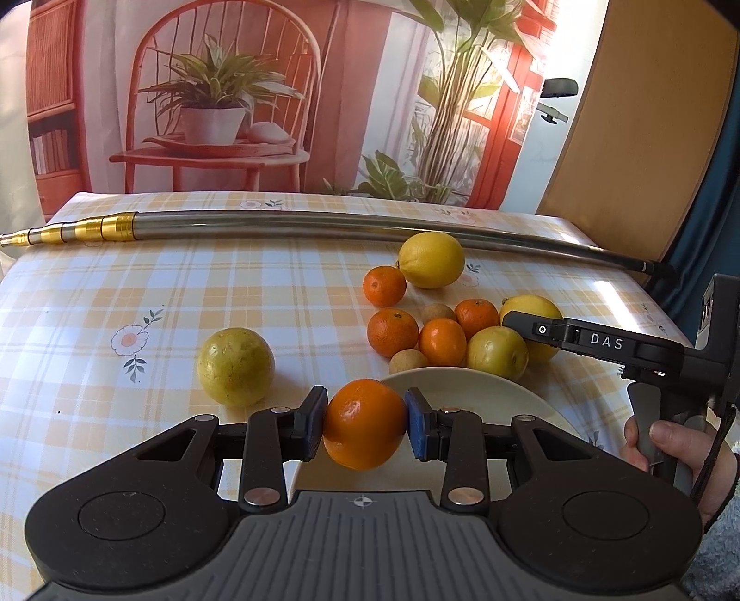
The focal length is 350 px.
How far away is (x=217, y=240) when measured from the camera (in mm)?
324

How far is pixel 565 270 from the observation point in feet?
1.389

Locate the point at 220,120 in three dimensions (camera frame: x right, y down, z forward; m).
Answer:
(-0.291, -0.393, 0.586)

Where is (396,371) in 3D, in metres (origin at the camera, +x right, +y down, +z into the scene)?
(0.021, 0.038, 0.223)

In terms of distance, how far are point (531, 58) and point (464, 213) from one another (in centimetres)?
48.2

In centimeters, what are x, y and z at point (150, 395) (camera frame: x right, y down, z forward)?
(-13.6, 5.3, 18.7)

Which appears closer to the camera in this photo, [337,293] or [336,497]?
[336,497]

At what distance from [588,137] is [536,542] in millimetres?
760

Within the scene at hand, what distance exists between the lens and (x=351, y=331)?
0.873 feet

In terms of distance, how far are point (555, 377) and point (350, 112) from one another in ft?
2.060

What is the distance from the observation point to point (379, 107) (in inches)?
24.77

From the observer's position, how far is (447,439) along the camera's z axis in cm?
9.8

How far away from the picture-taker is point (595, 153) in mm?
534

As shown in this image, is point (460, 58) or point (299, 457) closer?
point (299, 457)

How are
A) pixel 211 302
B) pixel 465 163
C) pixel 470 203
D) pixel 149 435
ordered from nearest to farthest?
pixel 149 435, pixel 211 302, pixel 465 163, pixel 470 203

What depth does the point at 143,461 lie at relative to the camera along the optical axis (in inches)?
2.48

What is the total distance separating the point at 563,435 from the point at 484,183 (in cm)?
80.4

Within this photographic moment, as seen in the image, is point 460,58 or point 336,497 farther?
point 460,58

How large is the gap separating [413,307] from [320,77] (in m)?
0.545

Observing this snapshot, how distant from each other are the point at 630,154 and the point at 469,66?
0.381 metres

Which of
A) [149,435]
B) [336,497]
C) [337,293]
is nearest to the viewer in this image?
[336,497]

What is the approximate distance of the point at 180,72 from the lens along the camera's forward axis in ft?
1.603

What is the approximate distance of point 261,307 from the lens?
266 mm
